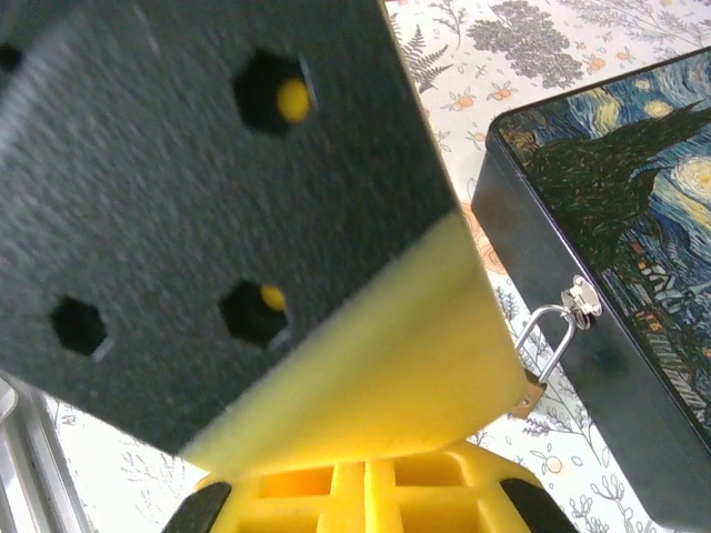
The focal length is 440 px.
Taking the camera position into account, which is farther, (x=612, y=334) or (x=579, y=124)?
(x=579, y=124)

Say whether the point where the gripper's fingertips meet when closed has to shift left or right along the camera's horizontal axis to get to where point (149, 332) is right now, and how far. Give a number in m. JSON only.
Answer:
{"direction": "left", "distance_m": 0.022}

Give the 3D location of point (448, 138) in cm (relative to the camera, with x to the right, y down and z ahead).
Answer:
(7.6, -10.9, 36.9)

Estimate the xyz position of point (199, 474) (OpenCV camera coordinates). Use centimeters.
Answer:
(-9.7, 12.8, 26.3)

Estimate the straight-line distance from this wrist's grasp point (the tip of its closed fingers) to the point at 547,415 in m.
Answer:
0.215

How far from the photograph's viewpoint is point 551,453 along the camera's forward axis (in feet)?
0.840

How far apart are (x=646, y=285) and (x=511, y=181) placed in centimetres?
9.0

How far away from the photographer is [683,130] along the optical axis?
0.251 meters

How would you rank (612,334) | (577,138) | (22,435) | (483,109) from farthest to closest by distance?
(483,109)
(22,435)
(577,138)
(612,334)

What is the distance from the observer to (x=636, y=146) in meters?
0.248

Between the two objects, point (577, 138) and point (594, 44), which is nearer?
point (577, 138)

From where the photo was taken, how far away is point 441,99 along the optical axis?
0.390 metres

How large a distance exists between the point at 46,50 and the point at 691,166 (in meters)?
0.296

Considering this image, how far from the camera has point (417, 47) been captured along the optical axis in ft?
1.390

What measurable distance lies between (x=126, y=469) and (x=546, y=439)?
25.9cm

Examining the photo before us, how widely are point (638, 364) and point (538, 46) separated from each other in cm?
33.8

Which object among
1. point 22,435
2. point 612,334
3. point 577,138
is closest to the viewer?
point 612,334

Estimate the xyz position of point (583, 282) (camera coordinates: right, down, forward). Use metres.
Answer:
(0.114, 0.008, 0.218)

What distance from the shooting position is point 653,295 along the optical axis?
20.7cm

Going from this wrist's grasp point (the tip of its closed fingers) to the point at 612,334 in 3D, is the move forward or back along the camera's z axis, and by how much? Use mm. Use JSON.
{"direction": "forward", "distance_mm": 117}

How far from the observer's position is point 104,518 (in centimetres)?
25.6

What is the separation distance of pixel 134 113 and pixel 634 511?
1.009 ft

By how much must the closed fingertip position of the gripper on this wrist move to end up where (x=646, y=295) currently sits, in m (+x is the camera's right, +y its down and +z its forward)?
(0.138, -0.021, 0.114)

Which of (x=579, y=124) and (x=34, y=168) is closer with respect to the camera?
(x=34, y=168)

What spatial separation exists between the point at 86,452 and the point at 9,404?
0.210 ft

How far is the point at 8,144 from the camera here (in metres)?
0.036

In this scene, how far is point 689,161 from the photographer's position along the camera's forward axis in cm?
24.0
